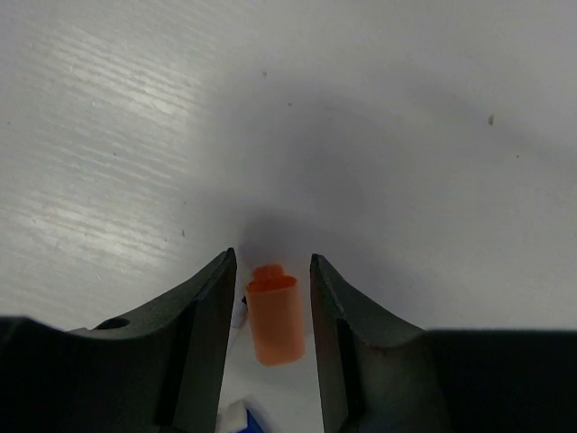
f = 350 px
how long the orange cap @ (273, 293) in real life
Roughly is fine. Tell me briefly. around 46 mm
How wide is the orange cap @ (273, 293) from the gripper's point of view? Roughly is fine. Tell me briefly. I'd put it at 24 mm.
